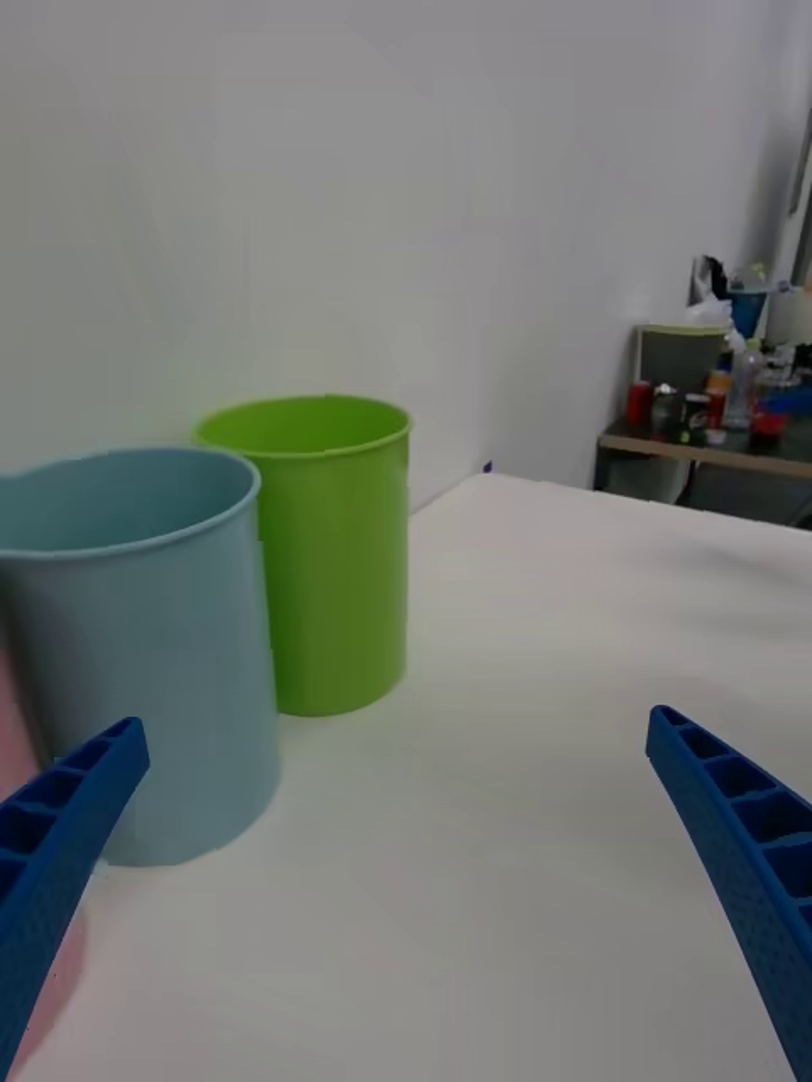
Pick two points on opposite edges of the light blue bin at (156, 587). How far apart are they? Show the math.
True size ≈ 26.4 cm
Edges: (124, 452), (153, 862)
Size in pixels = √((153 - 124)² + (862 - 452)²) = 411 px
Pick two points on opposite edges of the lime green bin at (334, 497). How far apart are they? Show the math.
True size ≈ 26.2 cm
Edges: (293, 397), (384, 691)
Size in pixels = √((384 - 293)² + (691 - 397)²) = 308 px
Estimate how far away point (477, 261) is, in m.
0.89
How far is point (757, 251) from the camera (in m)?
2.89
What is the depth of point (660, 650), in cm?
61.0
